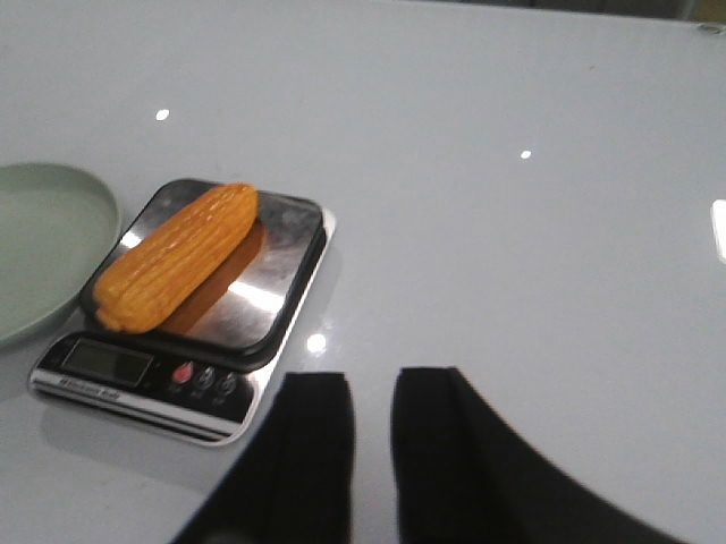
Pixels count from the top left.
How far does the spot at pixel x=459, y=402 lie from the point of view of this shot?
I'd say 4.0 in.
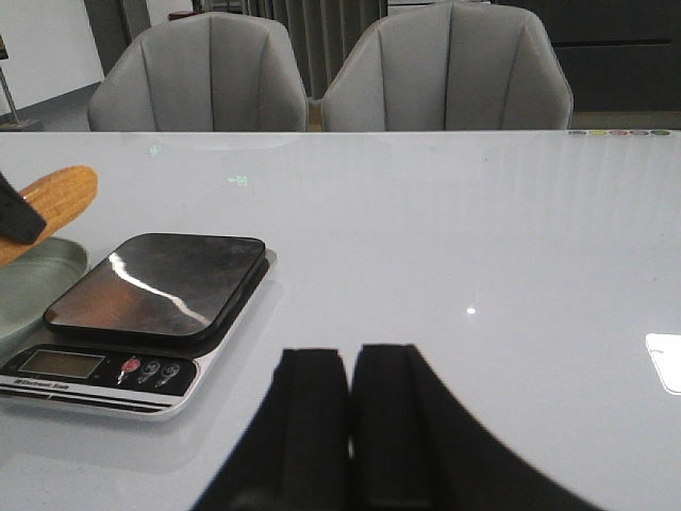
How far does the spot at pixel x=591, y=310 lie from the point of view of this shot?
I'd say 16.2 in.
